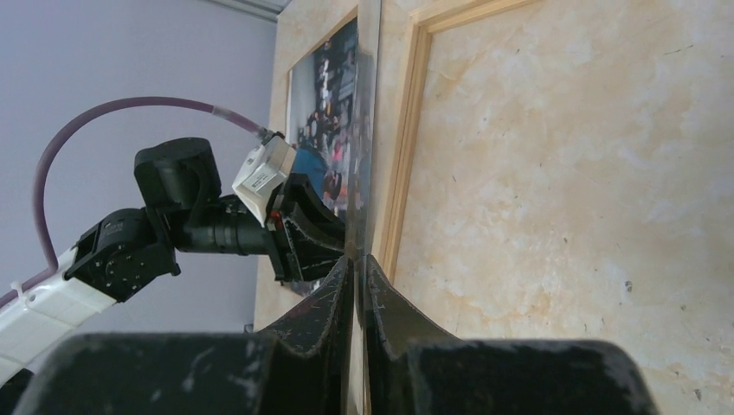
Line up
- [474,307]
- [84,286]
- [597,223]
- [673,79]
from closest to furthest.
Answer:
[673,79] < [597,223] < [474,307] < [84,286]

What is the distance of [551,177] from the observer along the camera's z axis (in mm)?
253

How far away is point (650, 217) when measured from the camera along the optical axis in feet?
0.664

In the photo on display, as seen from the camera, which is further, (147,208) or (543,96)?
(147,208)

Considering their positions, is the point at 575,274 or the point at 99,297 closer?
the point at 575,274

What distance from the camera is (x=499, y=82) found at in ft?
0.964

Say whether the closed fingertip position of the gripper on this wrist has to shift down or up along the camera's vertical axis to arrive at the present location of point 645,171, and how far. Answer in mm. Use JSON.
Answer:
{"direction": "up", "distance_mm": 42}

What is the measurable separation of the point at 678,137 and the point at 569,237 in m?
0.079

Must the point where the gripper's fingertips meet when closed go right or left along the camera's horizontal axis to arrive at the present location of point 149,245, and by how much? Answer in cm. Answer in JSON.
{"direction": "left", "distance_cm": 20.0}

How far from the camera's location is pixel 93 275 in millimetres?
337

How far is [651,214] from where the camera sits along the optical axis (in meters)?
0.202

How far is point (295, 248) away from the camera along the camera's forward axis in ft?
1.209

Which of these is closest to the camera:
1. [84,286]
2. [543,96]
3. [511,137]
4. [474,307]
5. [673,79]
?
[673,79]

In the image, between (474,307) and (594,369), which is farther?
(474,307)

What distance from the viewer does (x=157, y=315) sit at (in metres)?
0.795

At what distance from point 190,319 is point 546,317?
2.613 ft

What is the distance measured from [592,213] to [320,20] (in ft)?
1.750

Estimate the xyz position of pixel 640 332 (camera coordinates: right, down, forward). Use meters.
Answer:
(0.150, 0.068, 0.204)

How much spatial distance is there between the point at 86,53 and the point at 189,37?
185mm

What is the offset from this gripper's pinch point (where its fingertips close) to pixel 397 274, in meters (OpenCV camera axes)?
(0.036, 0.047, 0.246)

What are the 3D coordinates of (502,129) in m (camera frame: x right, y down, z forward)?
(0.105, -0.063, 0.289)

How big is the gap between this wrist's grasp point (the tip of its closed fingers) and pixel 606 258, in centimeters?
16.3

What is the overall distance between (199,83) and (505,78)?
69.4 cm

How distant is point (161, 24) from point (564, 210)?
32.20 inches

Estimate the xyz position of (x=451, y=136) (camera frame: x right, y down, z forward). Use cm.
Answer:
(7.6, -6.6, 33.6)

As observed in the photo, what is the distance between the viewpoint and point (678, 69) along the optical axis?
0.196 m

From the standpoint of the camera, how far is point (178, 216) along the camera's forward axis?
1.181ft
